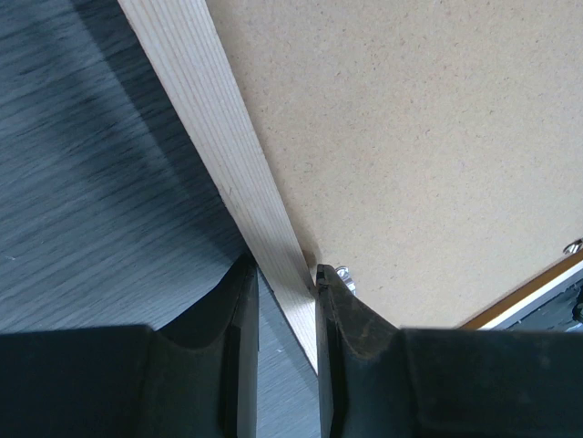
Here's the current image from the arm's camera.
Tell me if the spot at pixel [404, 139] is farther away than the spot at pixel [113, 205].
yes
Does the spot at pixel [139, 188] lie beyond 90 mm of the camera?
yes
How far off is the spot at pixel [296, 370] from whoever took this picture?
223 mm
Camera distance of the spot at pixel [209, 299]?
100 mm
